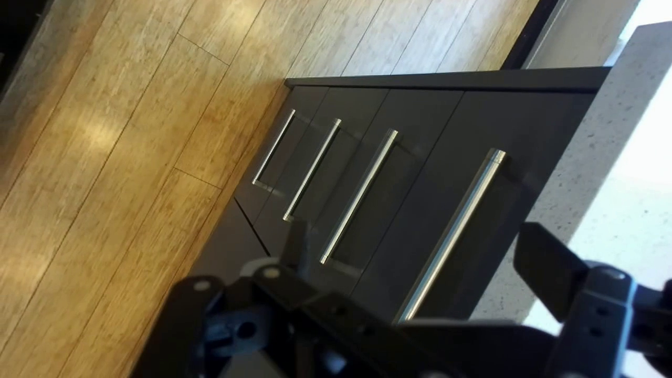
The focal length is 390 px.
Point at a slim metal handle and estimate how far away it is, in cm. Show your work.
Pixel: (390, 137)
Edge pixels: (323, 264), (394, 130)
Size in the image = sqrt((394 - 323)^2 + (264 - 130)^2) = 152 px
Real size: about 17.2 cm
Distance = focal length * real size / size in the image = 390 * 17.2 / 152 = 44.1 cm
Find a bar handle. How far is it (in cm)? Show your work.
Pixel: (292, 205)
Edge pixels: (286, 220), (338, 118)
Size in the image = sqrt((338 - 286)^2 + (220 - 118)^2) = 114 px
Real size: about 17.2 cm
Distance = focal length * real size / size in the image = 390 * 17.2 / 114 = 58.8 cm
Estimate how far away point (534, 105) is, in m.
0.333
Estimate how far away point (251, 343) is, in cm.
11.6
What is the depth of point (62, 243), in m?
0.919
